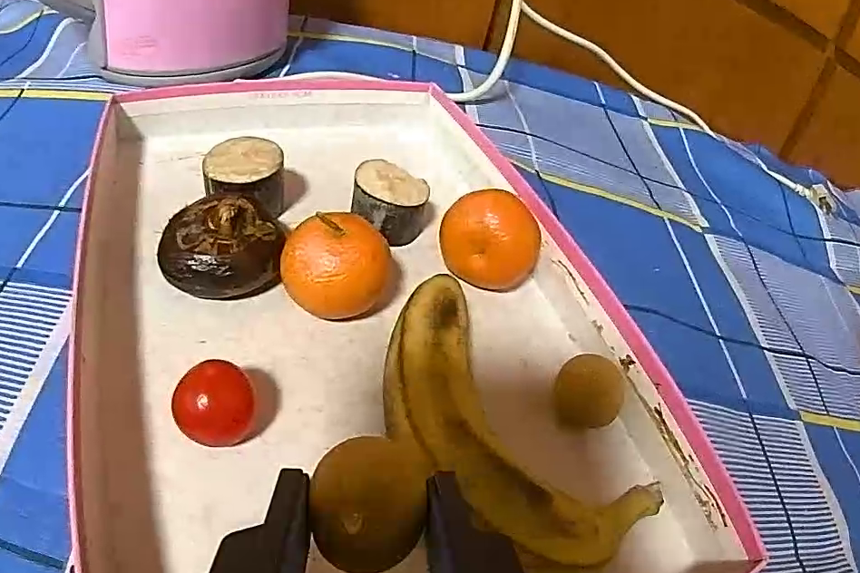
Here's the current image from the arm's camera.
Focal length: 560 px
If you cut out the small brown round fruit located at (x=589, y=390) and the dark mangosteen and pasted them in a row keeping their left-to-right order, which would be leftmost, the dark mangosteen or the small brown round fruit located at (x=589, y=390)?
=> The dark mangosteen
If you were moving the dark mangosteen instead, would you move it left or right, as the camera sees it, to put it dead centre?
=> Right
If only the right half of the picture were kept, would the small brown round fruit located at (x=589, y=390) be cropped out?
=> No
If the red tomato located at (x=212, y=403) drifted to the left in the image, would it gain clearance from the brown-green round fruit located at (x=366, y=510)?
=> Yes
Wiping the photo from its left edge toward its right edge, which gets reached sooner, the banana or the red tomato located at (x=212, y=403)?
=> The red tomato
